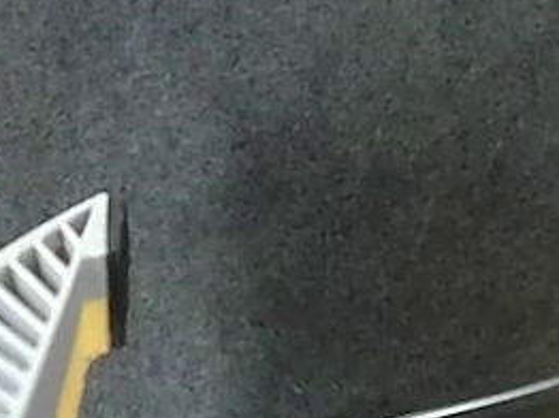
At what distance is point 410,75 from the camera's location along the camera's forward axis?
0.457 ft

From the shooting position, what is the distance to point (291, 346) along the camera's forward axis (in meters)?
0.144

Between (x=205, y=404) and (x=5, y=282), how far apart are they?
0.047 m

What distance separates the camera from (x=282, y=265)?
144 millimetres

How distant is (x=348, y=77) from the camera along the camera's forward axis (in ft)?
0.462

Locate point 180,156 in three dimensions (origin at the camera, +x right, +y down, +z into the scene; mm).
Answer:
(-15, -8, 146)

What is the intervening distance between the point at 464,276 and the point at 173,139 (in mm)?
46

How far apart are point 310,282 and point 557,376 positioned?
0.034m

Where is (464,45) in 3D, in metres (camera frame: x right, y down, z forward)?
(0.026, -0.023, 0.138)

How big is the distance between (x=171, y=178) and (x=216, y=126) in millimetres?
10

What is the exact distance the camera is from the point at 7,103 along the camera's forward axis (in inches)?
5.94

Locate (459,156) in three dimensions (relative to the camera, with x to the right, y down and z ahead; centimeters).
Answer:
(2.5, -0.7, 13.9)

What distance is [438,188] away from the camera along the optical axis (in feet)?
0.458

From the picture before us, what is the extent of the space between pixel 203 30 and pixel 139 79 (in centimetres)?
1.3

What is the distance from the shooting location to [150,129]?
14.7 cm

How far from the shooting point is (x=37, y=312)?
0.108 m

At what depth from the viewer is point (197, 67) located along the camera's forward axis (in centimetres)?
14.5
